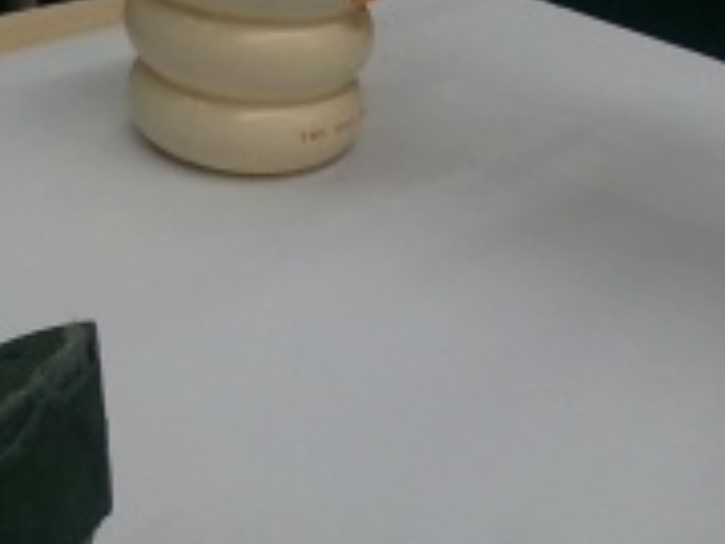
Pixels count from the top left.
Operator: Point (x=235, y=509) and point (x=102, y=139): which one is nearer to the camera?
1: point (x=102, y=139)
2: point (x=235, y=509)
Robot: 2
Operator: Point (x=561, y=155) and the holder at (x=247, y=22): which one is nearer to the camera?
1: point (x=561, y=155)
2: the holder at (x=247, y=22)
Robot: 2
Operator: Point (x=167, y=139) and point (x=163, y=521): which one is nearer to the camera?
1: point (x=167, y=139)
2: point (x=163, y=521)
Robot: 2
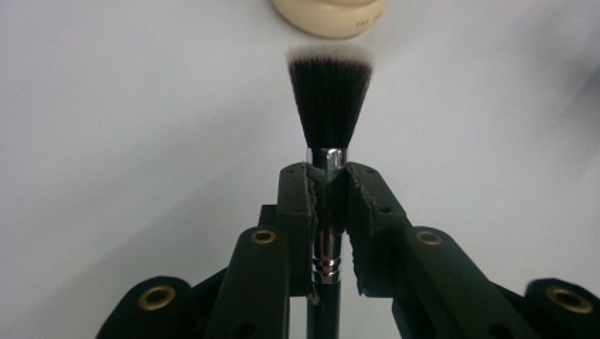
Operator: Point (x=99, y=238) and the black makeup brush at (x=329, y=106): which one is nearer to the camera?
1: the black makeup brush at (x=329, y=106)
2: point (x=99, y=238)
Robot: 1
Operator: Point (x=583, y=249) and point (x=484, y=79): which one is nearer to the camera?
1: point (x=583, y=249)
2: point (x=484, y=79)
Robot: 1
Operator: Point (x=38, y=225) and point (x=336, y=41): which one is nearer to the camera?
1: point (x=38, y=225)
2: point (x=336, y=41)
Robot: 1
